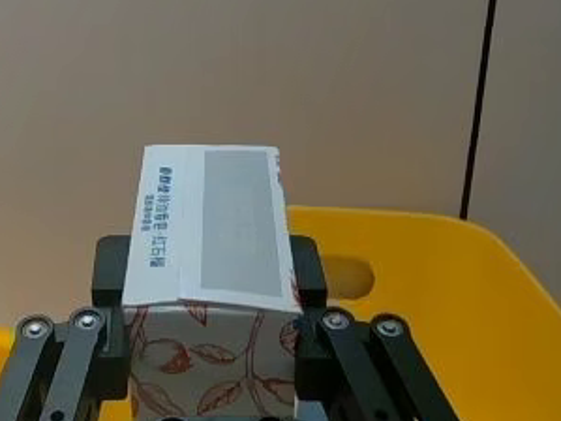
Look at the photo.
> I need to know: is the red-leaf carton at (207,288) over 0.36 metres from the camera?
(A) Yes (B) No
B
> What is the true 3D distance from the red-leaf carton at (207,288) to pixel (531,218)?
(A) 0.737 metres (B) 0.349 metres (C) 1.554 metres (D) 0.166 metres
B
> Estimate the distance from the camera to pixel (77,132).
(A) 0.693 metres (B) 0.423 metres
B
> Between pixel (199,256) and pixel (366,247), what's closest to the camera?
(A) pixel (366,247) (B) pixel (199,256)
B
> Calculate the distance from pixel (199,256) to pixel (394,8).
(A) 0.289 metres (B) 0.621 metres (C) 1.334 metres
A
> what depth is pixel (558,288) at
(A) 2.613 metres (B) 0.483 metres (C) 1.489 metres (D) 0.848 metres
B
> What distance separates pixel (394,8) from the camera?
(A) 0.232 metres (B) 0.409 metres
B
